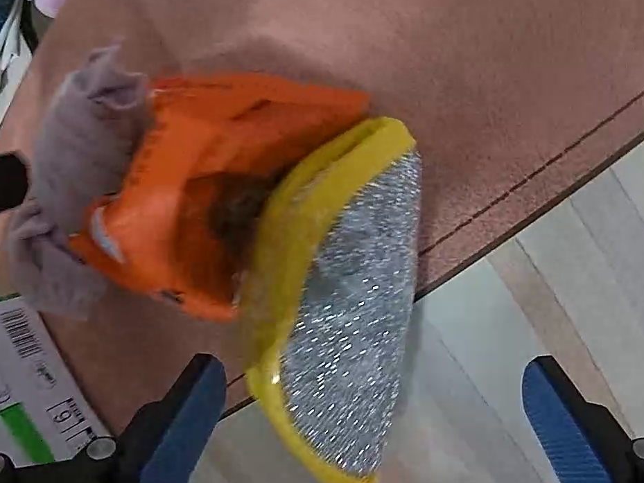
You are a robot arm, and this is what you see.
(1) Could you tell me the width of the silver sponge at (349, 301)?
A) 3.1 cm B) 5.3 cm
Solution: B
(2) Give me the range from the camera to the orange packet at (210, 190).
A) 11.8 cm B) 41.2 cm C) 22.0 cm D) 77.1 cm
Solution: A
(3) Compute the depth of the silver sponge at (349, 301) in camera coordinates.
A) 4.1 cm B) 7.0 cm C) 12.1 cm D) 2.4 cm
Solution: C
